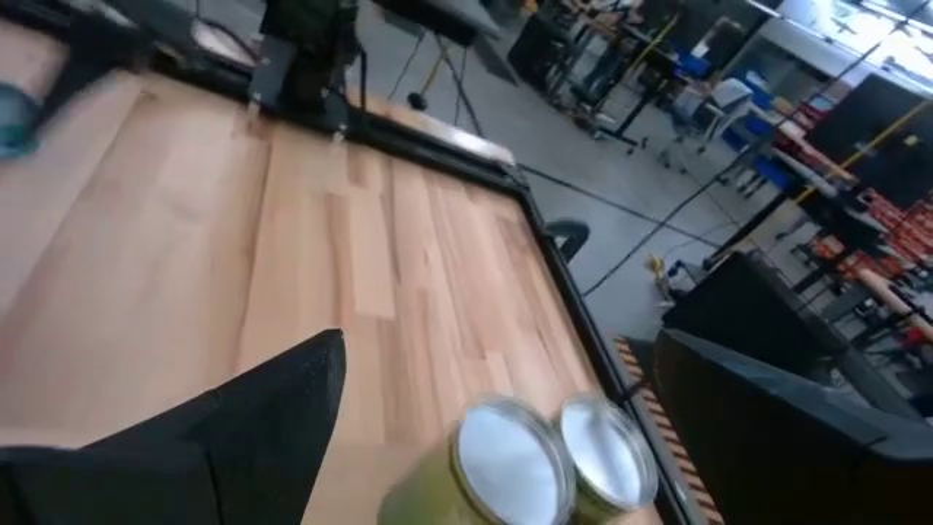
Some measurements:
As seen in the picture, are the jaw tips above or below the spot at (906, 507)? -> Above
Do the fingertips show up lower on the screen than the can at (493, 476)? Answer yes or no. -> No
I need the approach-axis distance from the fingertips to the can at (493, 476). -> 0.074 m
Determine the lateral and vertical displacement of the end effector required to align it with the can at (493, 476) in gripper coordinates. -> 0.003 m right and 0.112 m down
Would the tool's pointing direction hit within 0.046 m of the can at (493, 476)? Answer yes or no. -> No
